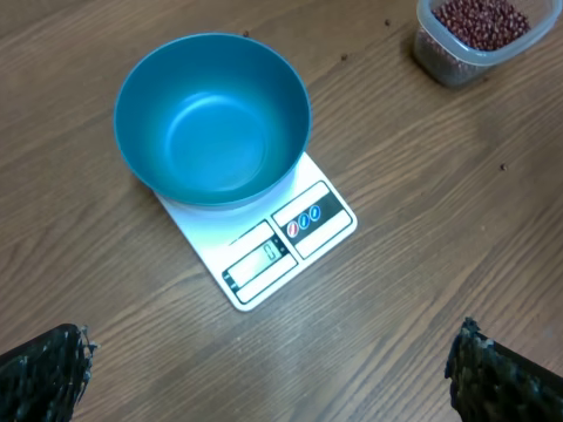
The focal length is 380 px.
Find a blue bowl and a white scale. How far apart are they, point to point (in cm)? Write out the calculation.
Blue bowl: at (215, 111), depth ~ 39.3 cm
White scale: at (259, 240), depth ~ 37.5 cm
Gap across the image ~ 14.0 cm
Depth gap = 39.3 - 37.5 = 1.8 cm
Distance = sqrt(gap across the image**2 + depth gap**2) = sqrt(14.0**2 + 1.8**2) = 14.1 cm
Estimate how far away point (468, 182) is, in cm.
43.1
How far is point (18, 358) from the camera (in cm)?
7.3
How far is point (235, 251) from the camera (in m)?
0.371
